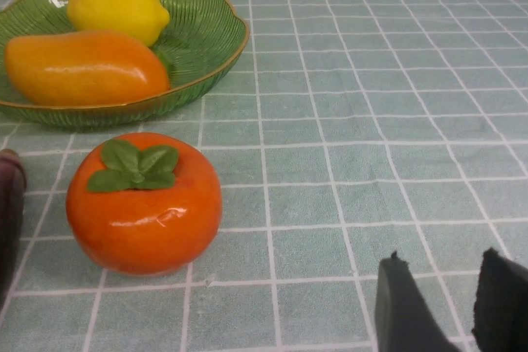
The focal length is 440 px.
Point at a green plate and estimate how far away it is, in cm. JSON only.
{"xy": [192, 90], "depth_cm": 34.1}
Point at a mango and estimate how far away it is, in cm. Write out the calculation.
Pixel: (84, 68)
Edges: (86, 31), (88, 106)
Span in pixels = √((88 − 86)² + (106 − 31)²) = 75 px
Actual span ≈ 5.8 cm
Depth = focal length × actual span ÷ span in pixels = 440 × 5.8 ÷ 75 = 34.0 cm
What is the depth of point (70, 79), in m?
0.324
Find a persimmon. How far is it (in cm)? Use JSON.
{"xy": [143, 205], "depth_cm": 21.9}
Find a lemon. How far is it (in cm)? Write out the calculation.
Pixel: (119, 17)
Edges: (72, 23), (168, 23)
Span in pixels = 168 − 72 = 96 px
Actual span ≈ 8.9 cm
Depth = focal length × actual span ÷ span in pixels = 440 × 8.9 ÷ 96 = 40.8 cm
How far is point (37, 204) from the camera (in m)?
0.297
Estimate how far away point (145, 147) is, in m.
0.252
